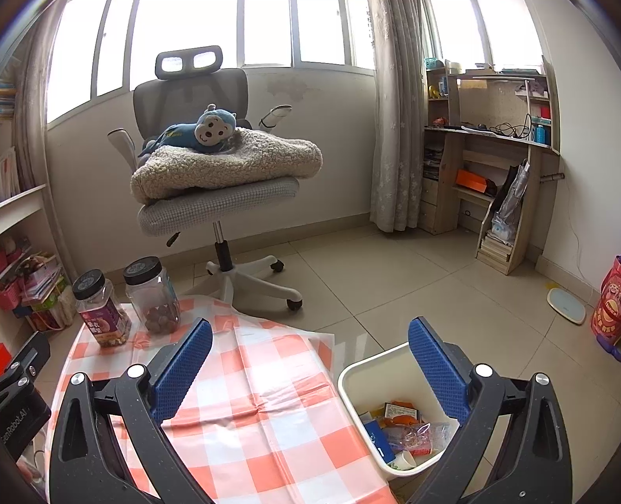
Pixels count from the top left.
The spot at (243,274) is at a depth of 91.4 cm.
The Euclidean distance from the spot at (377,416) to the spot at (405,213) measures 124.2 cm.
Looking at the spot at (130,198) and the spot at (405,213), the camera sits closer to the spot at (130,198).
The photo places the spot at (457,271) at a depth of 109.0 cm.
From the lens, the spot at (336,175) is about 148.7 cm away.
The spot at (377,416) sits 44.7 cm from the camera.
